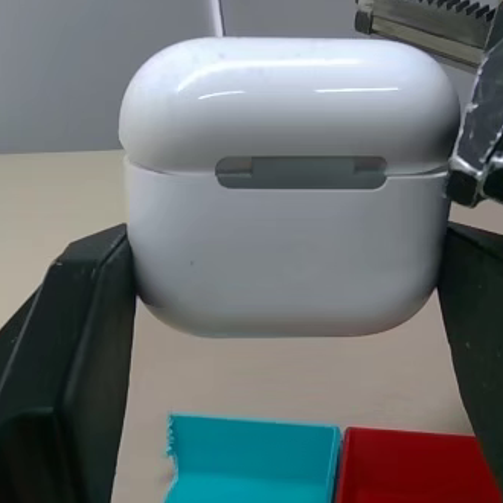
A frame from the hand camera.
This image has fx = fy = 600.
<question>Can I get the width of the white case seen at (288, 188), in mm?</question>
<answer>44</answer>
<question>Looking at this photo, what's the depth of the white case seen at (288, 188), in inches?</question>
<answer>3.3</answer>
